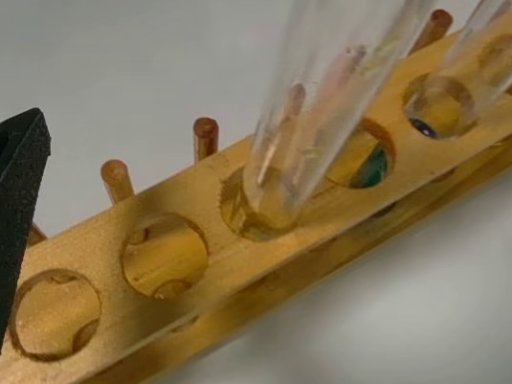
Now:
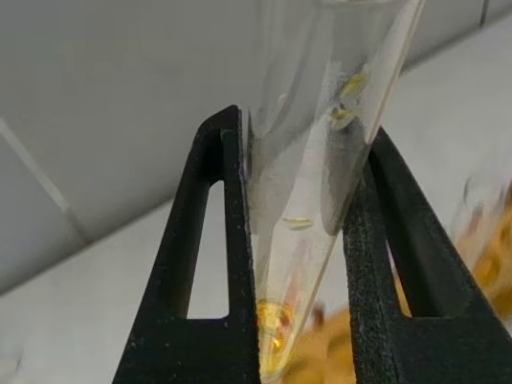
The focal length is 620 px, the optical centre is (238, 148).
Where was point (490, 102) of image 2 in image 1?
out of view
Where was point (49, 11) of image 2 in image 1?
out of view
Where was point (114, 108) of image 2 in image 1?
out of view
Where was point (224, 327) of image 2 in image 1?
on the gripper
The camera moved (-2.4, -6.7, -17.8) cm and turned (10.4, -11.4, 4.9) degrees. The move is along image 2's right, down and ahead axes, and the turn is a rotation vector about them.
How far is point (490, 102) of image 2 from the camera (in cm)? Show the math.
Same point in image 1: out of view, so can't triangulate
Depth by eye ~ 52.0 cm
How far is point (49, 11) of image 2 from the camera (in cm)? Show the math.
Same point in image 1: out of view, so can't triangulate
Depth by eye ~ 35.9 cm
